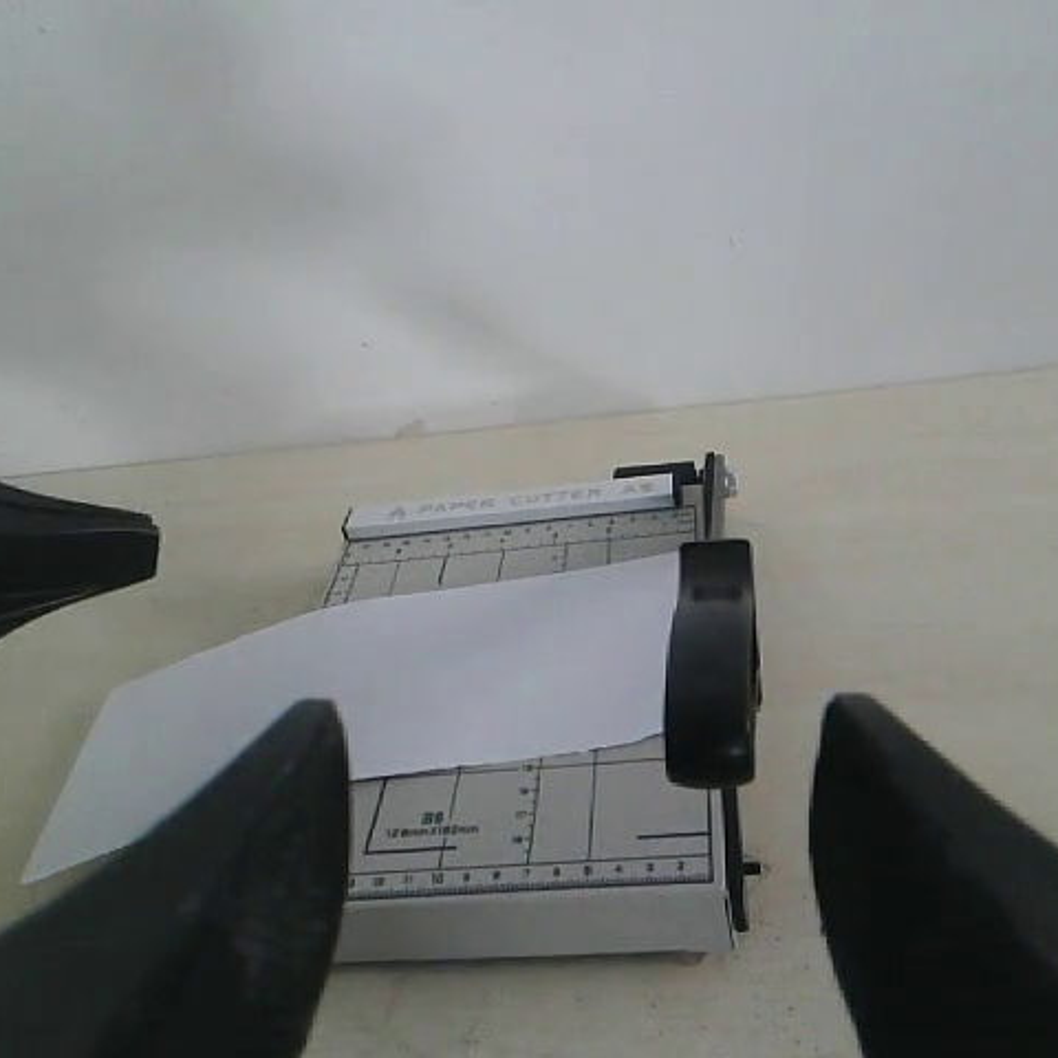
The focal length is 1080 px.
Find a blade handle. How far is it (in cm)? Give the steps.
Location: (717, 660)
Endpoints: (666, 664), (757, 664)
Size in the image = 757 − 666 = 91 px
Real size ≈ 1.9 cm
Distance = focal length × real size / size in the image = 1080 × 1.9 / 91 = 22.5 cm
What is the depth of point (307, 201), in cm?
60.3
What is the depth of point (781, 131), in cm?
55.8
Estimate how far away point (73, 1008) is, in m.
0.064
